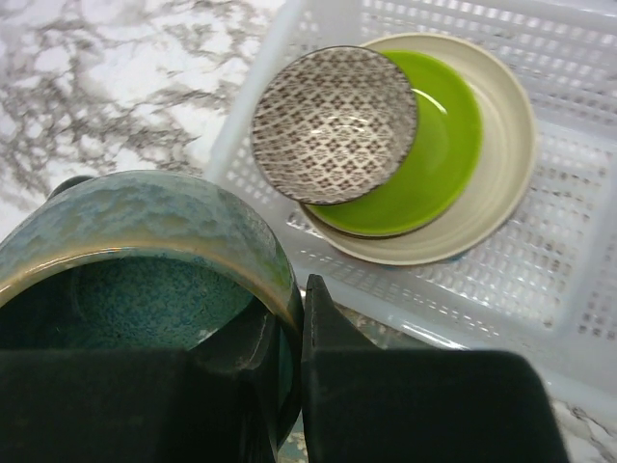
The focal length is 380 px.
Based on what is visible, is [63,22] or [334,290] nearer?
[334,290]

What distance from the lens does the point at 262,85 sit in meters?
0.30

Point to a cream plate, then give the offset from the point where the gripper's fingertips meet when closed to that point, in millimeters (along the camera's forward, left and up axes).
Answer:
(511, 116), offset (142, -161, 111)

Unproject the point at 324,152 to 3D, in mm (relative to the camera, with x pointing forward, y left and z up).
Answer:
(310, -11, 66)

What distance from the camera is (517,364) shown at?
3.4 centimetres

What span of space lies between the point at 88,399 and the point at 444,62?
0.35 m

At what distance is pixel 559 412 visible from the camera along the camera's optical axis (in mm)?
309

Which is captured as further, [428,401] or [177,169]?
[177,169]

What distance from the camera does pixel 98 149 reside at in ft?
1.47

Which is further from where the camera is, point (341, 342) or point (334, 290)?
point (334, 290)

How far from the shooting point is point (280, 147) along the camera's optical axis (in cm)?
29.5

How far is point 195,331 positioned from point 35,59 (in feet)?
1.78

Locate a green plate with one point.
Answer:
(439, 145)

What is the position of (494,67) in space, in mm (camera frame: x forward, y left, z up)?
(297, -145, 132)

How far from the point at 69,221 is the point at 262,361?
62 millimetres

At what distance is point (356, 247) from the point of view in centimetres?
29.8

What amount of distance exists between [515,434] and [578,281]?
0.36 m

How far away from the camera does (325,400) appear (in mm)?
31

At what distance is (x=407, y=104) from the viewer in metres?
0.25
